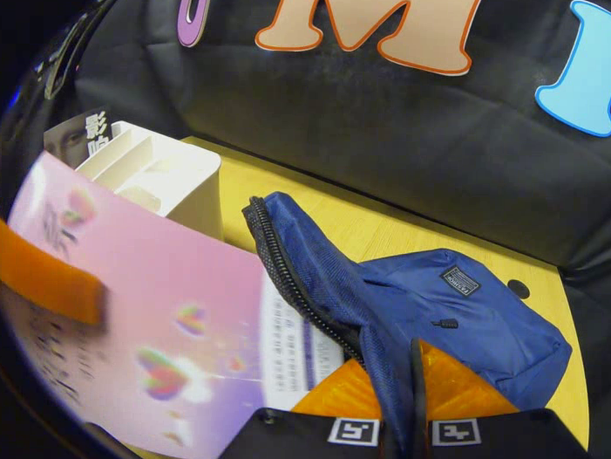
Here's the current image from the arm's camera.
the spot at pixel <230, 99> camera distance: 0.58 meters.
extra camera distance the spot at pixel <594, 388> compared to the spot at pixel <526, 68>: 0.08 meters.
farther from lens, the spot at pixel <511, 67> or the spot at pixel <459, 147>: The spot at pixel <459, 147>.
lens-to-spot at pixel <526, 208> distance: 0.41 meters.
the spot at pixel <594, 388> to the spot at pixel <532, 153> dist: 0.82 meters.
